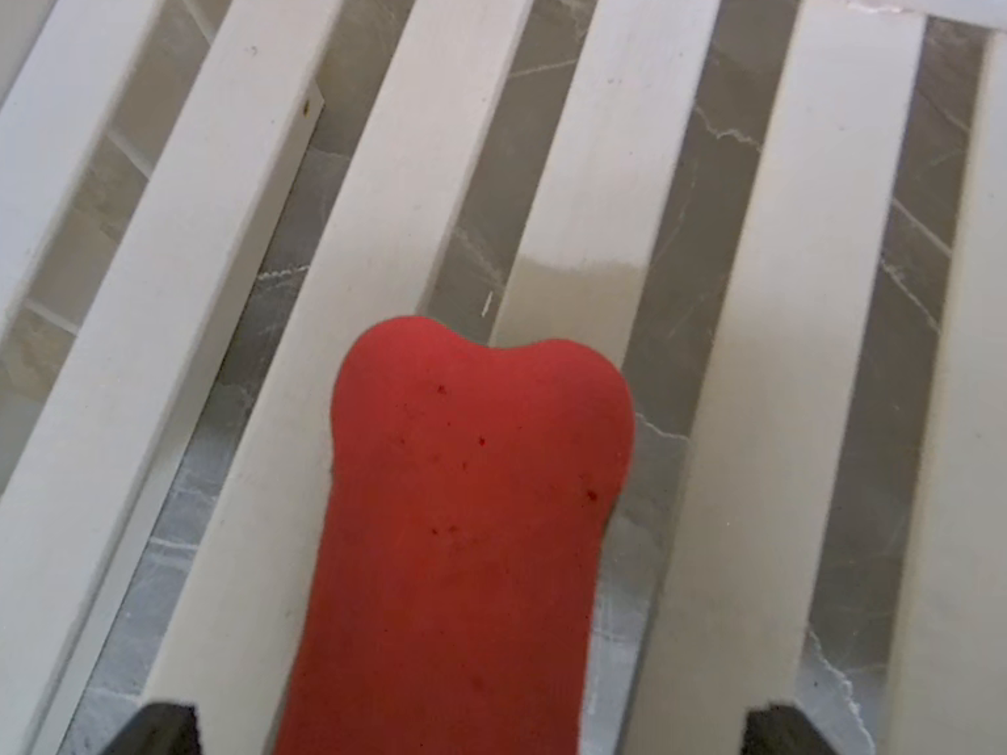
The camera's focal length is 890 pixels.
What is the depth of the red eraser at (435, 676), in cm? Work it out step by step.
Physical size ≈ 3.3 cm
Edge pixels: (296, 660), (581, 693)
Size in pixels = sqrt((581 - 296)^2 + (693 - 660)^2) = 287 px
Depth = focal length * physical size / size in pixels = 890 * 3.3 / 287 = 10.2 cm
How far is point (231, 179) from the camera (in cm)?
14.6
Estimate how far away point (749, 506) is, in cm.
12.2
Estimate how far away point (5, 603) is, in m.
0.126
